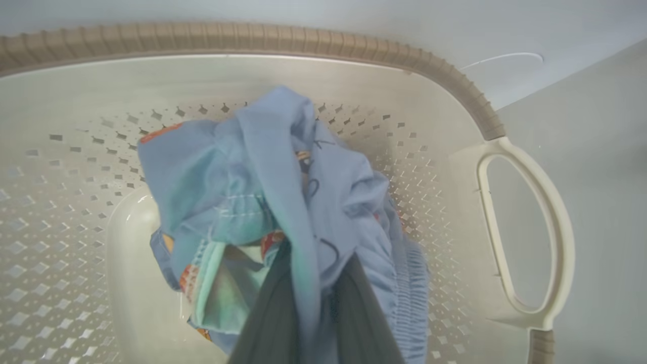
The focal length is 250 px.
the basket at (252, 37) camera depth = 0.110 m
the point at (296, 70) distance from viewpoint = 0.128 m
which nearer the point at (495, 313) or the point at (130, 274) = The point at (495, 313)
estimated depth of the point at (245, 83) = 0.130 m
